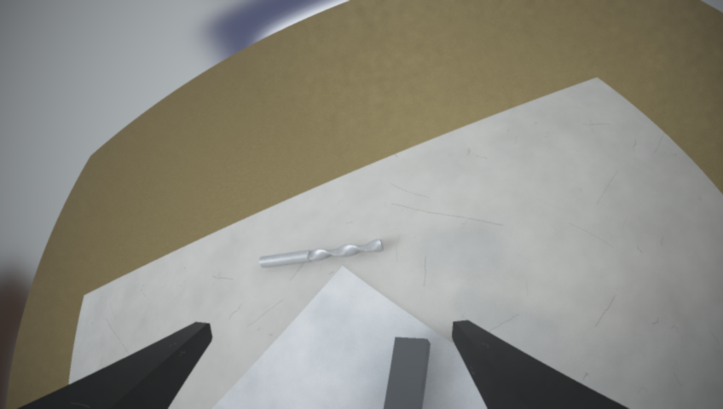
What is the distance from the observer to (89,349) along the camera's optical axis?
27.8 cm

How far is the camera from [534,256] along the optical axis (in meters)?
0.20

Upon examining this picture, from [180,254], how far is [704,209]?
0.51 metres

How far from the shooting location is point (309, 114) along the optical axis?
2108 mm

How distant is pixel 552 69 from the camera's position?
162.1 cm

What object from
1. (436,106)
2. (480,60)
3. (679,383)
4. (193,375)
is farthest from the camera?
(480,60)

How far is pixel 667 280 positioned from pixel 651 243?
31 millimetres

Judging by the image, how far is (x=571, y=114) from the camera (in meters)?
0.26

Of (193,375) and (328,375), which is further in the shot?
(193,375)

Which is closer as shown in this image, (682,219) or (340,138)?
(682,219)

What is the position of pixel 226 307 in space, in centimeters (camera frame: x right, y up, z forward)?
(-11.8, -9.0, 25.5)

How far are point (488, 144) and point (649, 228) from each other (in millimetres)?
158

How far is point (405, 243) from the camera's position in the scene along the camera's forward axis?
0.782ft

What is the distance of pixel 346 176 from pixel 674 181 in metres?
0.30

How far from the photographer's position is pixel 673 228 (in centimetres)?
16.0

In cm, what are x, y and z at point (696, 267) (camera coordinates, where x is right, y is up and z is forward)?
(23.9, -4.5, 13.6)

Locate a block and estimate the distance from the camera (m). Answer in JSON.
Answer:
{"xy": [407, 373], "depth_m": 0.166}

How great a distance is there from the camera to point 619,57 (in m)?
1.50
